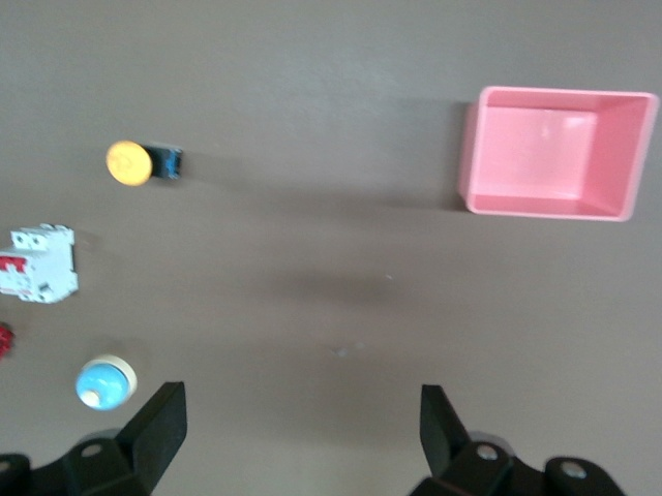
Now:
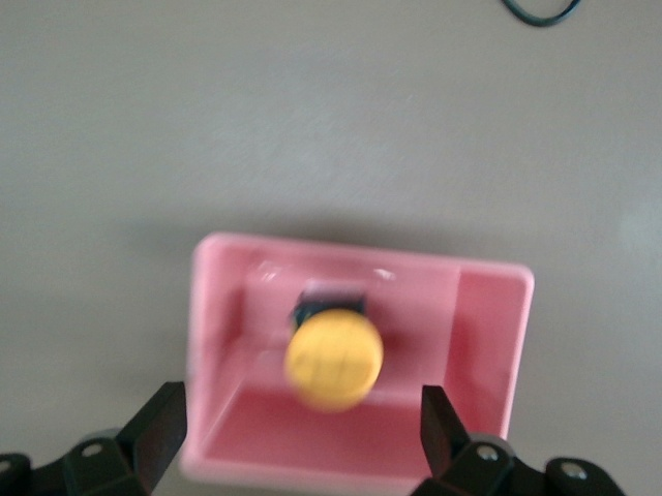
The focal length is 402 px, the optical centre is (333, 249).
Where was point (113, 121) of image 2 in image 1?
[389, 35]
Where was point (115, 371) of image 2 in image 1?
[386, 189]
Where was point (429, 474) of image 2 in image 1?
on the gripper
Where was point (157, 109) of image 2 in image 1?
[415, 25]
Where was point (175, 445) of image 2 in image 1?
on the gripper
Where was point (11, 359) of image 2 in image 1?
[327, 185]
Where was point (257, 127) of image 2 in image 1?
[474, 32]
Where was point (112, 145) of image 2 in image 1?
[388, 50]
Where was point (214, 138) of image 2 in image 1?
[449, 41]
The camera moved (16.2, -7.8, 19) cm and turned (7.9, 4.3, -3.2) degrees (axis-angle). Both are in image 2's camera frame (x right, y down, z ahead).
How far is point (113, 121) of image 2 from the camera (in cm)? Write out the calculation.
In image 1: (389, 35)
Lens distortion: small
Corrected for the turn = (389, 35) rotated by (-7.9, -4.3, 3.2) degrees = (366, 105)
Parallax in x = 366 - 113 = 253 px
Pixels from centre = 366 - 333 = 33 px
Depth = (focal length · move right - pixels from centre · move ahead) / parallax = (402 · 16.2 - 33 · 19) / 253 = (6512.4 - 627) / 253 = 5885.4 / 253 = 23.3 cm
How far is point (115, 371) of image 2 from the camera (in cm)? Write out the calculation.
In image 1: (386, 189)
Lens distortion: small
Corrected for the turn = (386, 189) rotated by (-7.9, -4.3, 3.2) degrees = (357, 247)
Parallax in x = 357 - 115 = 242 px
Pixels from centre = 357 - 333 = 24 px
Depth = (focal length · move right - pixels from centre · move ahead) / parallax = (402 · 16.2 - 24 · 19) / 242 = (6512.4 - 456) / 242 = 6056.4 / 242 = 25.0 cm
